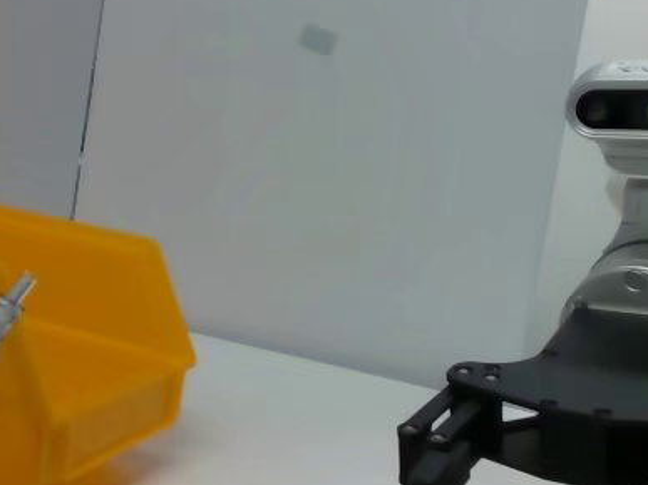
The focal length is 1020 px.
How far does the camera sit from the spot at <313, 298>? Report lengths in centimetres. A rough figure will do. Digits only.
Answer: 87
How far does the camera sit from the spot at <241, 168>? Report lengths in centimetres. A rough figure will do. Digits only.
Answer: 88
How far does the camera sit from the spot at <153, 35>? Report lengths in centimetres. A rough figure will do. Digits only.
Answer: 88
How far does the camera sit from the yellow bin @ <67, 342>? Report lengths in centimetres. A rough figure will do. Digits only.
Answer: 58
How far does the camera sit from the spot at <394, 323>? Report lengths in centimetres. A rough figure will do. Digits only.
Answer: 86
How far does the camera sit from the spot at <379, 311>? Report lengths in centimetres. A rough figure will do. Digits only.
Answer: 86
